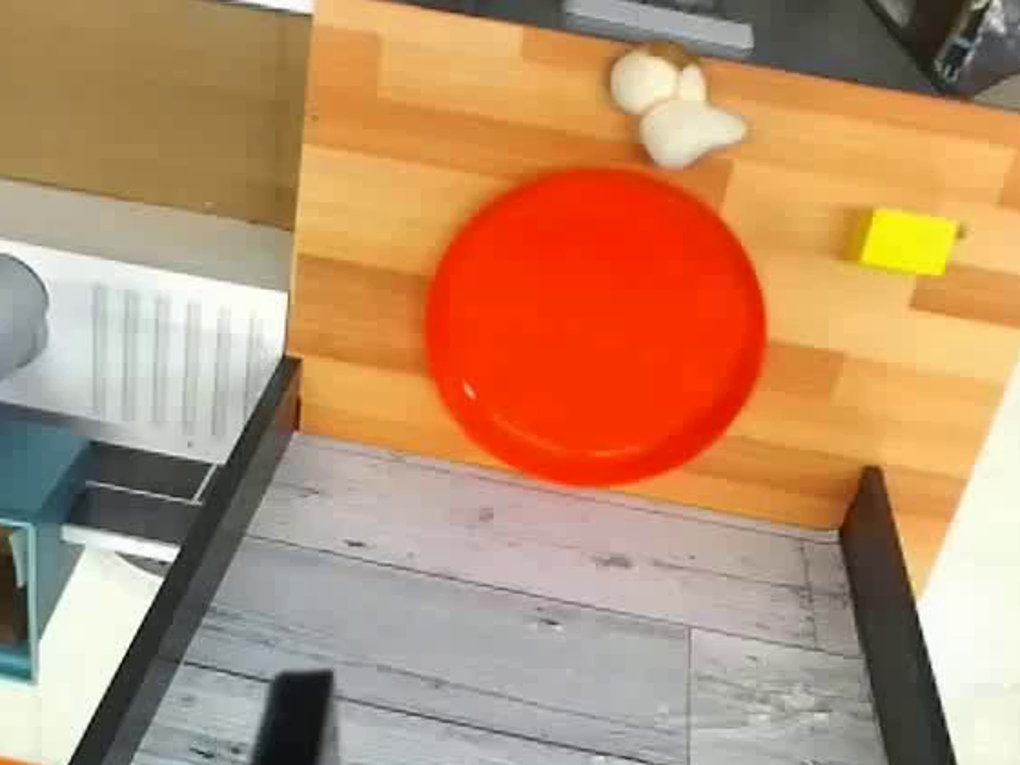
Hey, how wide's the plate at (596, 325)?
186 millimetres
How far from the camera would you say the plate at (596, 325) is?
736 millimetres
